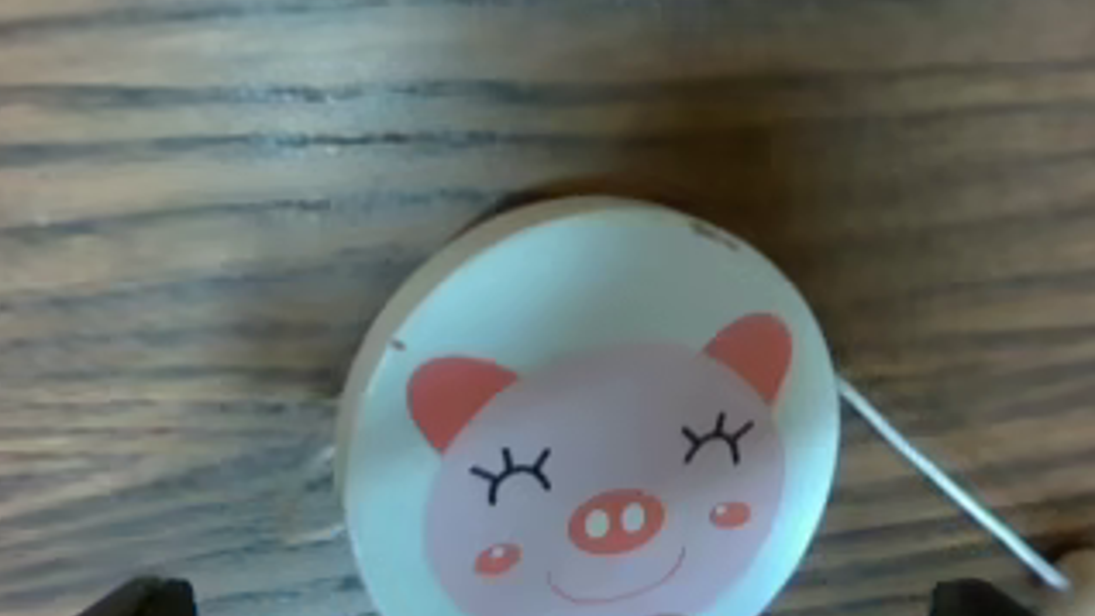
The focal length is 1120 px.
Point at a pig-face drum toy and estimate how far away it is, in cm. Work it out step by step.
Location: (683, 469)
Edge pixels: (348, 519), (829, 363)
Size in pixels = √((829 - 348)² + (519 - 363)²) = 506 px
Actual size ≈ 4.7 cm
Depth = focal length × actual size / size in pixels = 1120 × 4.7 / 506 = 10.4 cm
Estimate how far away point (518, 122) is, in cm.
11.4
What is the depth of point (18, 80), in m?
0.114
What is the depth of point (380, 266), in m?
0.118
